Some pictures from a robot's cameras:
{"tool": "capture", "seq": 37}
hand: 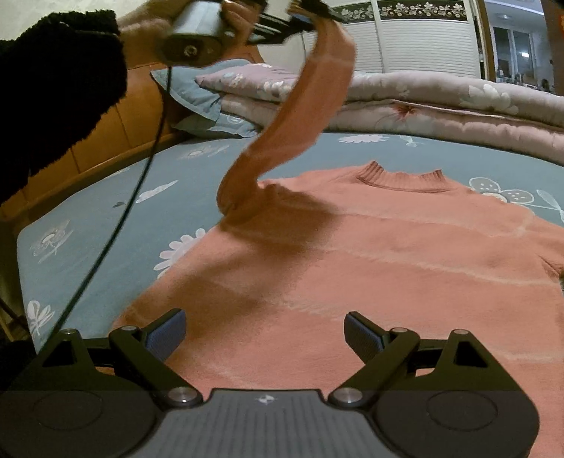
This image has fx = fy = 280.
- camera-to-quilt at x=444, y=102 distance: 64.4 centimetres
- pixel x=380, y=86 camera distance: 73.5 centimetres
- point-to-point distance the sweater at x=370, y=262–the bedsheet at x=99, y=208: 70.5 centimetres
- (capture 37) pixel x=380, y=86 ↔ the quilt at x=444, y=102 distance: 20.2 centimetres
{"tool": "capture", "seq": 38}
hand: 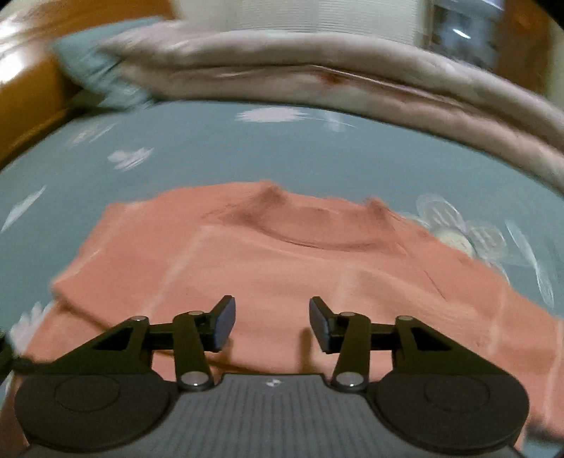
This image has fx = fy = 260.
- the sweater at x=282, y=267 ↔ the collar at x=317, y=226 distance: 5.9 centimetres
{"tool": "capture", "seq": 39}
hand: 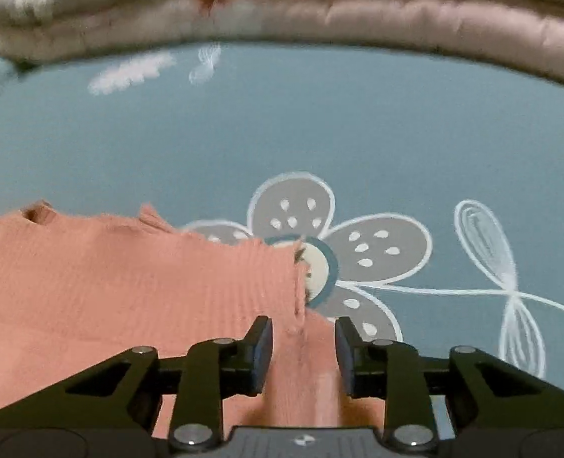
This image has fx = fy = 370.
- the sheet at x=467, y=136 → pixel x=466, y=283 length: 15.7 centimetres
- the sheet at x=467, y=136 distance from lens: 29.2 centimetres
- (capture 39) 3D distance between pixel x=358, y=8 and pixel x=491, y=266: 38.3 centimetres
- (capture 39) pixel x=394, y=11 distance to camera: 40.5 centimetres
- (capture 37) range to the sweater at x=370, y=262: 27.9 centimetres
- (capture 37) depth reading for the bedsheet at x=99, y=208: 65.0 centimetres
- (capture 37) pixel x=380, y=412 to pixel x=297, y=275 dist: 23.7 centimetres
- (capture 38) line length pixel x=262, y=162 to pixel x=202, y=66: 47.8 centimetres
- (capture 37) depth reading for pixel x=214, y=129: 108.8 centimetres
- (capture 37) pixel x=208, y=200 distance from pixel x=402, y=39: 213.7 centimetres
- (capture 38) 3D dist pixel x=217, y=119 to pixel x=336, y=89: 28.0 centimetres
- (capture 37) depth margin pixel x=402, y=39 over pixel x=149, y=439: 163.3 centimetres
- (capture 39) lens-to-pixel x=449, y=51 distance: 41.4 centimetres
